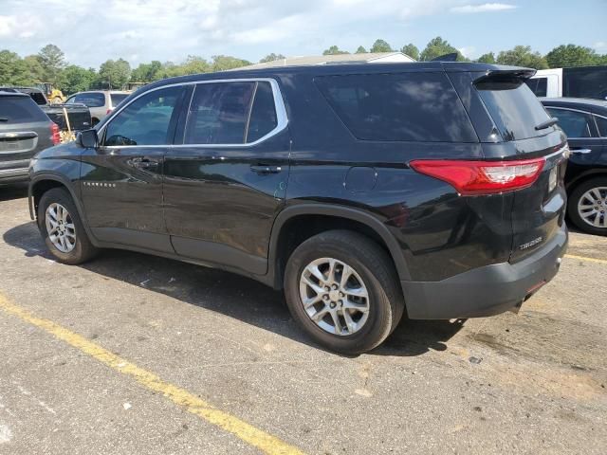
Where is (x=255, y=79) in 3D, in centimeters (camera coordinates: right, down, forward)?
(-34, -104, 367)

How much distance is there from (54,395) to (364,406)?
1.76m

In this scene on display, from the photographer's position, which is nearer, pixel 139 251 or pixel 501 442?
pixel 501 442

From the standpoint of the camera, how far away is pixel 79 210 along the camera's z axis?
4.88 meters

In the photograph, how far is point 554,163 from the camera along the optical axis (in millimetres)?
3197

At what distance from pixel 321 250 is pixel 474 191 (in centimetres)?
100

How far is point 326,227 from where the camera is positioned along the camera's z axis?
11.2ft

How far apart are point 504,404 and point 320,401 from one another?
3.29 feet

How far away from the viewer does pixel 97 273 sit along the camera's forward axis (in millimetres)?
5027

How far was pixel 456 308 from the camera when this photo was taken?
296cm

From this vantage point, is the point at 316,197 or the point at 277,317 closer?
the point at 316,197

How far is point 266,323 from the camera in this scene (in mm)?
3893

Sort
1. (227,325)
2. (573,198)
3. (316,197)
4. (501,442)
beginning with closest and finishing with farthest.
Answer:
(501,442) → (316,197) → (227,325) → (573,198)

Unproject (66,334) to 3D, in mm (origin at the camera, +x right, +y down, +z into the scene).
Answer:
(-1696, 765, 3746)

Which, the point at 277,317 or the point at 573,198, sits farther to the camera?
the point at 573,198

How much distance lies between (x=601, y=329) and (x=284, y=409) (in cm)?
237

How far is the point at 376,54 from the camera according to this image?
33.2 m

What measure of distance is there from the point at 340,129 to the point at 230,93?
1026mm

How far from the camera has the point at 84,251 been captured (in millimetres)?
5078

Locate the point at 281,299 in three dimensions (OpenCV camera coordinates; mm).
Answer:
(-186, 596, 4352)

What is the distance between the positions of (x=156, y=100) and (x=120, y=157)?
1.87 feet

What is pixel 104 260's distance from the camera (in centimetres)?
539

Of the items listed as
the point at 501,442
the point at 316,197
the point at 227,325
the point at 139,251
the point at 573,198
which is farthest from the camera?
the point at 573,198
